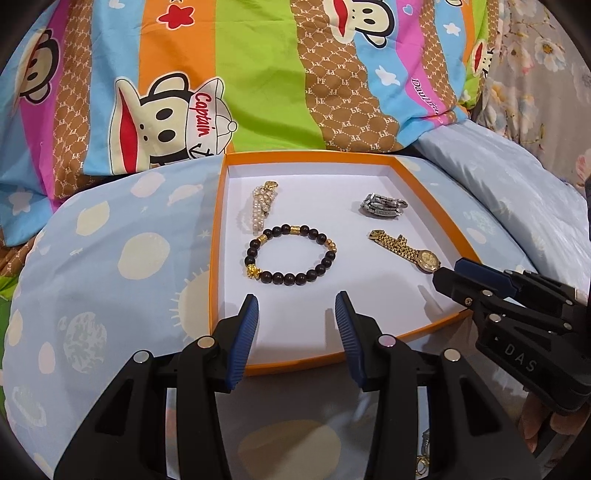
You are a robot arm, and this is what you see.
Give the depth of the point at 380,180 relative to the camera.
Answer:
27.1 cm.
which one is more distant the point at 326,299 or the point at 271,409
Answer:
The point at 326,299.
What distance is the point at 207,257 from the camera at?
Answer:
16.7 cm.
